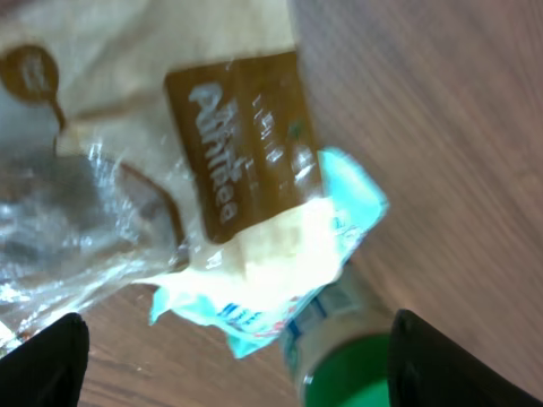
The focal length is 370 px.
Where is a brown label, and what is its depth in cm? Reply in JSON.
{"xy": [238, 100], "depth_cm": 15.1}
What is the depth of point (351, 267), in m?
0.233
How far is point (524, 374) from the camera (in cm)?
33.3
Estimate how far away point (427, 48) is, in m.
0.179
